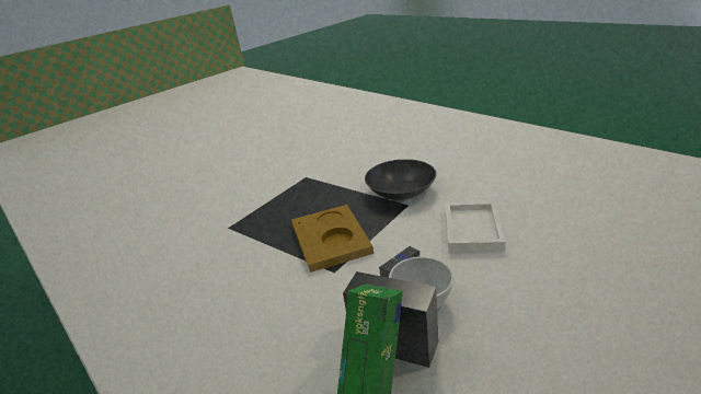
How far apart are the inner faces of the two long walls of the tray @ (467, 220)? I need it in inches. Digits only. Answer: 2.6
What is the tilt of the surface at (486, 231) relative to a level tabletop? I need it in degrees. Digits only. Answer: 0
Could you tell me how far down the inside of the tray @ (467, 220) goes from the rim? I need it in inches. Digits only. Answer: 0.4
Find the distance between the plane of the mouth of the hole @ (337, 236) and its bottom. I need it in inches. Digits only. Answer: 0.5
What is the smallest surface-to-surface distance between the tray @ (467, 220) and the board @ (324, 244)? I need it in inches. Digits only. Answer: 4.4
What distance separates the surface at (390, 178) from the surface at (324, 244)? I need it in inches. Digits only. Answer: 9.3
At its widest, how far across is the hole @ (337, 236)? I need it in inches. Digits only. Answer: 2.0
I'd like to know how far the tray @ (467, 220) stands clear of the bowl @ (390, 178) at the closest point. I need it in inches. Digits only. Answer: 1.8
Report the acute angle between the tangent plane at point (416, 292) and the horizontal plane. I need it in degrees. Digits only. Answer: 0
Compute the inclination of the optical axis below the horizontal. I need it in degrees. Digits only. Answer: 30
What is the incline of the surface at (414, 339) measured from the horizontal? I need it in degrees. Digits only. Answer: 90
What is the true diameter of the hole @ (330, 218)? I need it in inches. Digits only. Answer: 1.8
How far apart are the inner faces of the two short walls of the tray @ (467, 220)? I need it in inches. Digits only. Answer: 3.8
